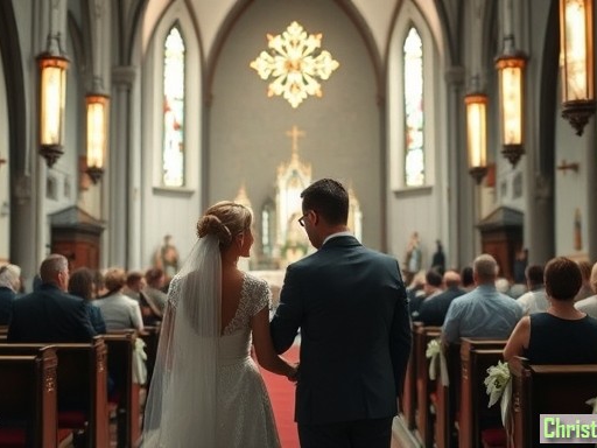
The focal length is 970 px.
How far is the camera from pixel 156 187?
88.2 ft

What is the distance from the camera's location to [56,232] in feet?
65.8

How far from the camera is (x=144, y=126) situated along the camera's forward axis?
2563 centimetres

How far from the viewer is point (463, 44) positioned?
75.4ft

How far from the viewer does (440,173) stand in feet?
85.6

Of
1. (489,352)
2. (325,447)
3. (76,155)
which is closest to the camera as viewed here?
(325,447)

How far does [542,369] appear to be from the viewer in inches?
193

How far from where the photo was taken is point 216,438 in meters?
4.22

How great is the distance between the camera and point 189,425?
13.8ft

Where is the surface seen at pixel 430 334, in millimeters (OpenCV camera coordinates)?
(1165, 970, 8579)

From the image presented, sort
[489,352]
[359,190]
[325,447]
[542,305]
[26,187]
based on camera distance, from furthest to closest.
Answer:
1. [359,190]
2. [26,187]
3. [542,305]
4. [489,352]
5. [325,447]

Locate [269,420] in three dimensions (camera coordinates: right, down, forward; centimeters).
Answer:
(-12, 86, 424)

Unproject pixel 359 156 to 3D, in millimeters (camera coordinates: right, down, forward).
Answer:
(1822, -1996, 28983)

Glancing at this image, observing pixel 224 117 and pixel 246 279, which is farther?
pixel 224 117

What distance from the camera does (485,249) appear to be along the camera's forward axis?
21.9 metres

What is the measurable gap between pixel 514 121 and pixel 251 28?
17055mm

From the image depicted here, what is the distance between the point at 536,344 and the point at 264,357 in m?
1.83

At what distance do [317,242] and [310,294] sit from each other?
0.27 meters

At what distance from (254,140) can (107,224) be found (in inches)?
303

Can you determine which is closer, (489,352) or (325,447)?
(325,447)

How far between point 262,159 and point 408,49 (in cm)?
532

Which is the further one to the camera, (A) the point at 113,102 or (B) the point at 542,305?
(A) the point at 113,102

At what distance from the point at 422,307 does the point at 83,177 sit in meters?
13.7
